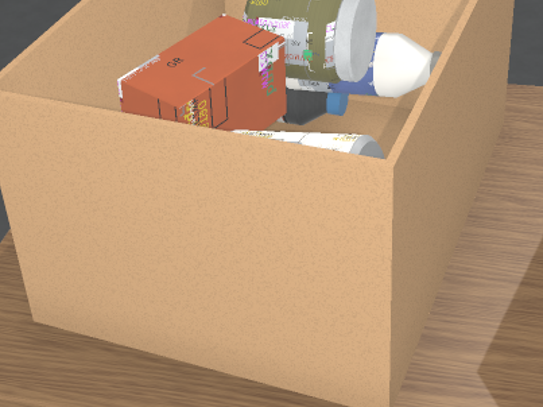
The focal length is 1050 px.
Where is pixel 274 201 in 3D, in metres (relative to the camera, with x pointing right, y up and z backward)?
(0.002, 0.001, -0.682)

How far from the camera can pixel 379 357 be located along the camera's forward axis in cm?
73.1

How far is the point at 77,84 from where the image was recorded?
840 millimetres

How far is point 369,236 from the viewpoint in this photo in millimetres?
669

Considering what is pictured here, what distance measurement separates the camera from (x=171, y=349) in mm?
813

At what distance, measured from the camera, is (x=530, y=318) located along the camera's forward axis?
2.741ft

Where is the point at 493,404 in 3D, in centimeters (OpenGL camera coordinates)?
(15.9, -14.4, -76.8)

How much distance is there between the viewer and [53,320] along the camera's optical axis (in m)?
0.85

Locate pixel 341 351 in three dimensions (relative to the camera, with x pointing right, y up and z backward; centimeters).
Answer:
(4.9, -10.3, -74.2)

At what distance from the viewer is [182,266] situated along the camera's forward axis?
2.468 feet

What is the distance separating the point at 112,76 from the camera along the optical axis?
89.1cm

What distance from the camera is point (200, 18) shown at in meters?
1.03
